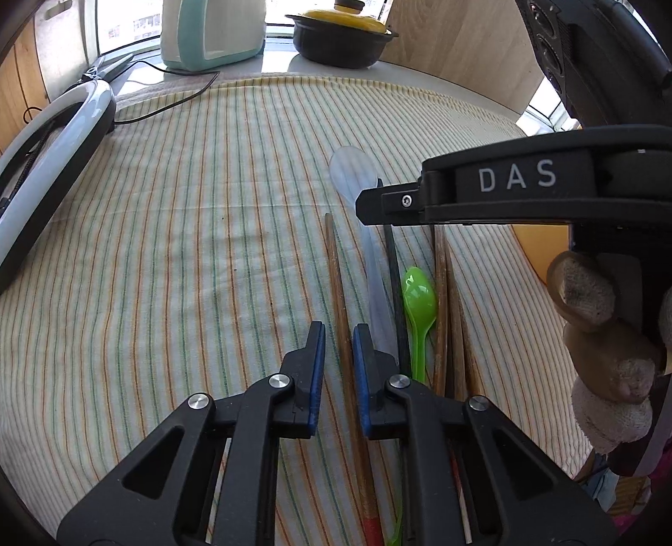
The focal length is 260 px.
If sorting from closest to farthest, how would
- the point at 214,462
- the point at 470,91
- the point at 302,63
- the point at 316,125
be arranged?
the point at 214,462 < the point at 316,125 < the point at 302,63 < the point at 470,91

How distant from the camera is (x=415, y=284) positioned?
14.8 cm

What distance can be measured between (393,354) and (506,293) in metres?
0.114

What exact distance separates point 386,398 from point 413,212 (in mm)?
74

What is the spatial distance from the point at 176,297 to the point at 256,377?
0.057 meters

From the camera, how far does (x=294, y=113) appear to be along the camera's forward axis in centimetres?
21.1

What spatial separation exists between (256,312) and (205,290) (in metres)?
0.029

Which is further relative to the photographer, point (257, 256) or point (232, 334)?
point (257, 256)

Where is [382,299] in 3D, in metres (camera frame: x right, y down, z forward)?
(0.026, 0.015, 0.144)

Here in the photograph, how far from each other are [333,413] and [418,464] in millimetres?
70

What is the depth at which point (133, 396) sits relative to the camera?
0.086 m

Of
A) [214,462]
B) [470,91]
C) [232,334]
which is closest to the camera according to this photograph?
[214,462]

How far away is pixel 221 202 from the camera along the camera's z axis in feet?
0.485

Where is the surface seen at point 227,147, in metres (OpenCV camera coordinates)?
(-0.082, -0.095, 0.171)

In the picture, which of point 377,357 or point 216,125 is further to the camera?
point 216,125

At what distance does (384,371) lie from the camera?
0.087 m

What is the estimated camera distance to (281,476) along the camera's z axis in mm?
90

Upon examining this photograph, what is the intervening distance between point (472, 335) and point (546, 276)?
0.387ft

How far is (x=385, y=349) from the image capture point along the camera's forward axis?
13.1 centimetres

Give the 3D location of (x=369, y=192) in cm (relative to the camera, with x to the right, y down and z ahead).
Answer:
(1.7, -4.0, 12.7)

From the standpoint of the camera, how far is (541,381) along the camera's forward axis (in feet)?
0.471

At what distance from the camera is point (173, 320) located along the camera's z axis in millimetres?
110

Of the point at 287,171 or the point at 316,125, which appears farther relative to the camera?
the point at 316,125
